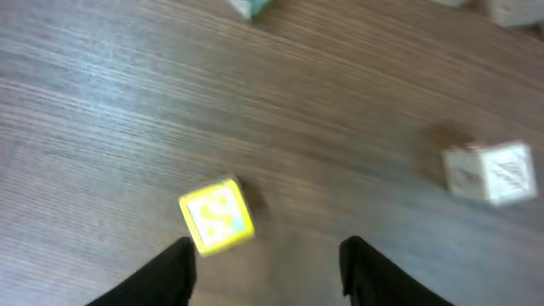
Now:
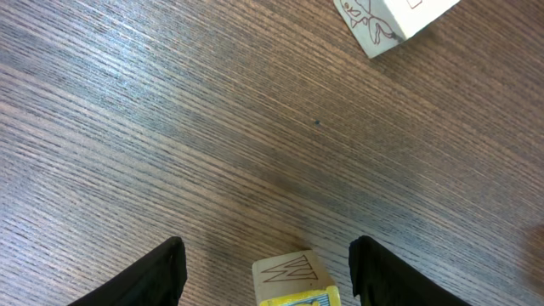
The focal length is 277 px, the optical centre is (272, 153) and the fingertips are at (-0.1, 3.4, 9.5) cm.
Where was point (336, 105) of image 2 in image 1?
[230, 60]
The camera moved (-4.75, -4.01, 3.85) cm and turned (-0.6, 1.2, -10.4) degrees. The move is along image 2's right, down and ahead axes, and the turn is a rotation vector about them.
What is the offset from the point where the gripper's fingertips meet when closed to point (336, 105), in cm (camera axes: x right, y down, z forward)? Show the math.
In image 1: (230, 60)
Lens distortion: small
Without the rotation = (230, 60) rotated by (0.6, -1.2, 10.4) degrees = (242, 50)
Disparity in x = 242 - 336 = -94 px
Pixels from centre = 242 - 272 = -30 px
Depth = (focal length * move right - pixels from centre * move ahead) / disparity = (277 * (-4.75) - (-30) * 3.85) / (-94) = (-1315.75 - (-115.5)) / (-94) = -1200.25 / (-94) = 12.8 cm
Right of the camera = (x - centre x) * depth / focal length = (336 - 272) * 12.8 / 277 = 3.0 cm
Down from the camera = (y - centre y) * depth / focal length = (105 - 153) * 12.8 / 277 = -2.2 cm
From the fingertips = (right, down, depth) - fingertips = (3.0, -2.2, 12.8) - (-0.1, 3.4, 9.5) = (3.1, -5.6, 3.3) cm
Between the fingers? no
